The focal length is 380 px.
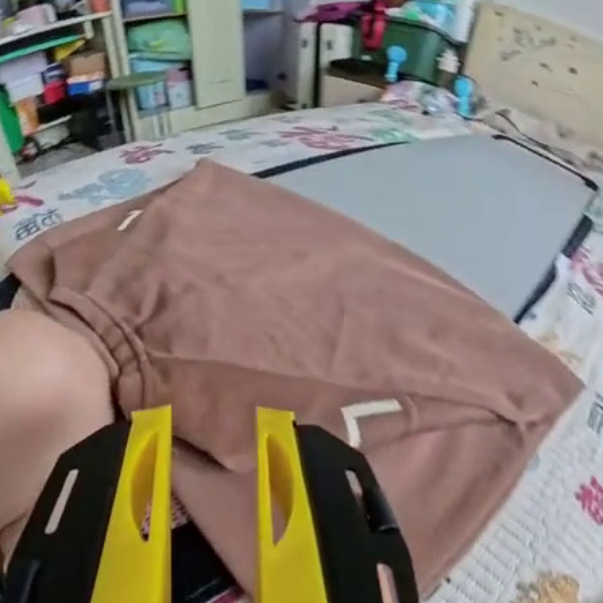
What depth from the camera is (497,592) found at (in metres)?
0.441

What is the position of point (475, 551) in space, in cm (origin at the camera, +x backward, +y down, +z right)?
(-49.3, 35.9, 29.8)

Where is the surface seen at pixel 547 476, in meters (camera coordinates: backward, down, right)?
(-0.610, 0.281, 0.482)

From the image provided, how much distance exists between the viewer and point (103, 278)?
2.633ft

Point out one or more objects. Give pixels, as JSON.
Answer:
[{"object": "wardrobe", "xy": [134, 34]}, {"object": "grey mat", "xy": [457, 203]}, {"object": "brown long sleeve", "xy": [296, 304]}]

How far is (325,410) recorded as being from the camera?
60.1cm

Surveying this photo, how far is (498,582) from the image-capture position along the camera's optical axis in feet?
1.490

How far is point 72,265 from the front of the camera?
844mm

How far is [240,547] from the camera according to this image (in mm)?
429

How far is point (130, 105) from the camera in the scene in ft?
16.953

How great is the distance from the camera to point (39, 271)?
84.1 centimetres
